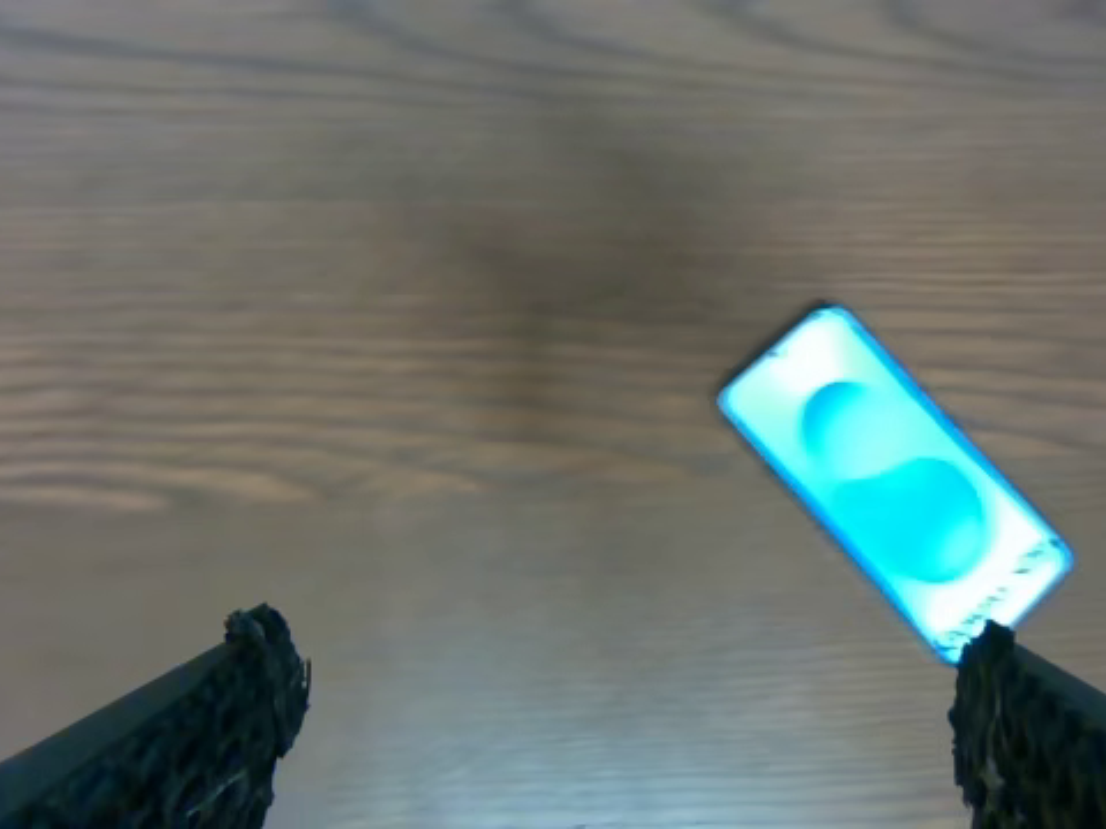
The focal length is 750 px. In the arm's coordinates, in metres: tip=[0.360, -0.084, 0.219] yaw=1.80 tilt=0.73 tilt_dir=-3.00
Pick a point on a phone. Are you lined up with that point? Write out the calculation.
Phone: at (830, 411)
Going straight down, the gripper lands at: (579, 638)
Offset right in the image ≈ 0.109 m
Offset up in the image ≈ 0.099 m
Image right, in the arm's axes = (cos(yaw), sin(yaw)) = (cos(1.80), sin(1.80)) = (-0.227, 0.974)
Image up, in the arm's axes = (-sin(yaw), cos(yaw)) = (-0.974, -0.227)
Move = offset right × image right + offset up × image up = 0.109 × (-0.227, 0.974) + 0.099 × (-0.974, -0.227) = (-0.121, 0.084) m
Target = tip + move = (0.360, -0.084) + (-0.121, 0.084) = (0.239, 0.000) m
Distance to move = √((-0.121)² + 0.084²) = 0.147 m
Lined up (within 0.02 m)? 0.147 ≥ 0.02, so no
